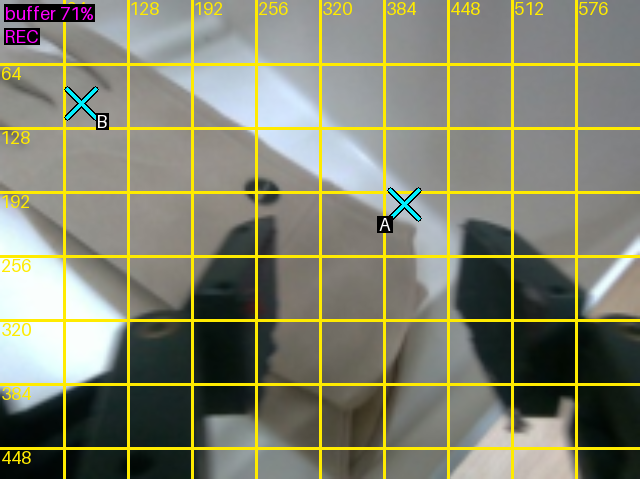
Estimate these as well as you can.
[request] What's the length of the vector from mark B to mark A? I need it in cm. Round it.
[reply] About 15 centimeters
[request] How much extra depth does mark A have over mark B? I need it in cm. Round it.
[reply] About 3 centimeters
